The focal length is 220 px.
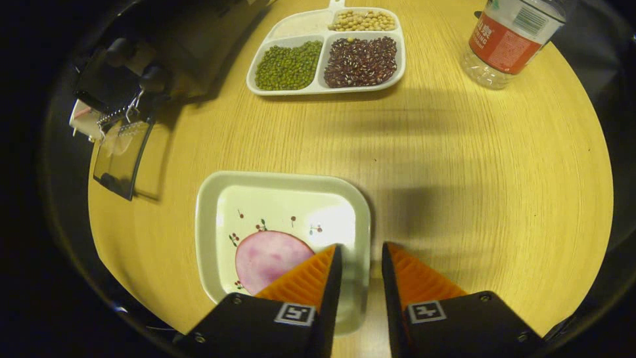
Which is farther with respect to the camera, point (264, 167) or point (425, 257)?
point (264, 167)

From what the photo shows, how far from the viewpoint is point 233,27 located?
0.188 metres

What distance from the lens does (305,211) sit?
0.163m

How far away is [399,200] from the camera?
14.7cm

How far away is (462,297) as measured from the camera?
2.36 inches

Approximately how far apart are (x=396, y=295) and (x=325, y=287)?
36 mm

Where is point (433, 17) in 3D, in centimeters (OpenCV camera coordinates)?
(13.9, -24.1, 16.3)

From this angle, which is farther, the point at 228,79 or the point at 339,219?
the point at 228,79

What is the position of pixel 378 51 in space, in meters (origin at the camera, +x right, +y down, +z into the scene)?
(0.052, -0.137, 0.159)

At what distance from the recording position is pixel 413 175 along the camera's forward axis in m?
0.147

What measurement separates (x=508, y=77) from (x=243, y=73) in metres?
0.291

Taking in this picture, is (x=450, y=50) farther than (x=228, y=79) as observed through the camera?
No

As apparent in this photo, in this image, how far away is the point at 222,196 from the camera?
0.618 ft

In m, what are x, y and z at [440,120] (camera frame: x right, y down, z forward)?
(0.100, -0.055, 0.147)

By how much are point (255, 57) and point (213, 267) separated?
253 millimetres

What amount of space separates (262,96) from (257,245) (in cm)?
16.1

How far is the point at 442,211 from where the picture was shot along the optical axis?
137 millimetres

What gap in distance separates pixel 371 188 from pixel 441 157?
0.063 m

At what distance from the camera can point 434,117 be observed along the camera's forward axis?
0.149 m

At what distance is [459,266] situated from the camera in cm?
12.4

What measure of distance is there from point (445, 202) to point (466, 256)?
0.055 metres
